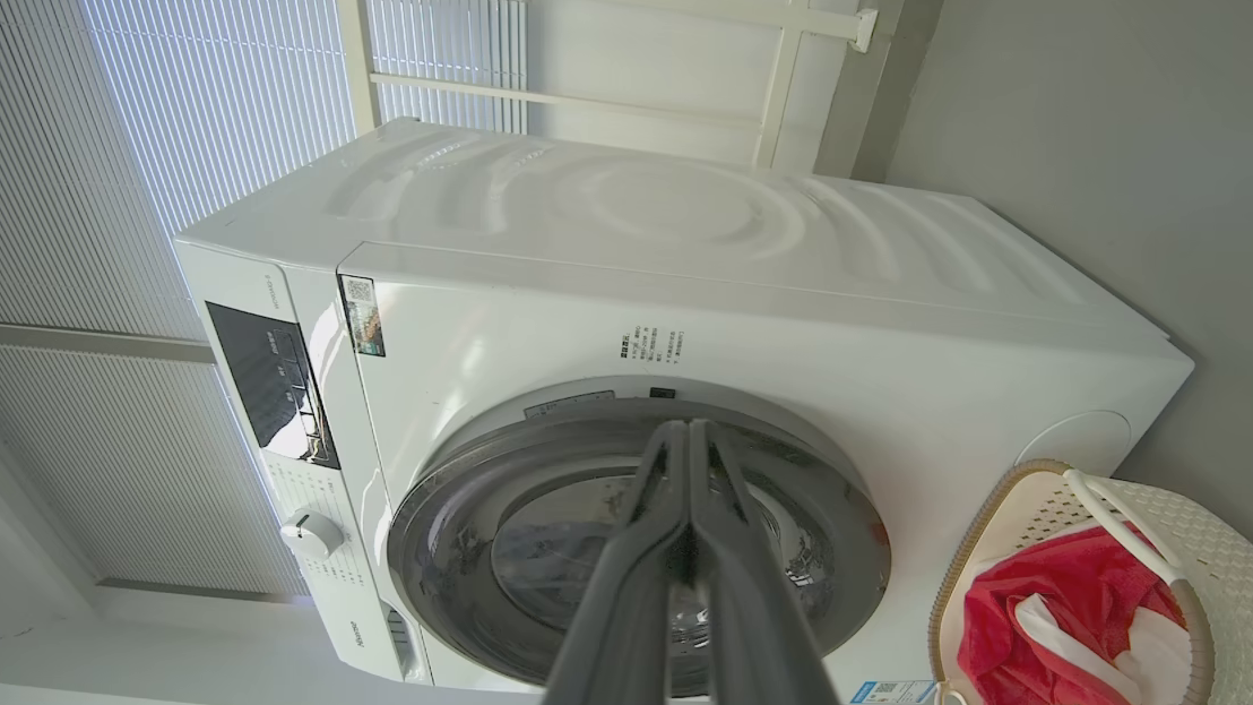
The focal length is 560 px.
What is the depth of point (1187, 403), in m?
0.449
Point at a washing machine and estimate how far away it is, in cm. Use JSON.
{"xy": [487, 299], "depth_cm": 40.3}
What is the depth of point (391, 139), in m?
0.648
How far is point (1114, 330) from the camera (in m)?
0.460
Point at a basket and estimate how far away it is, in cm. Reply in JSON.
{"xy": [1252, 618], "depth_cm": 31.9}
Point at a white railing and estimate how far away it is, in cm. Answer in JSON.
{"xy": [789, 16], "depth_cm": 101.4}
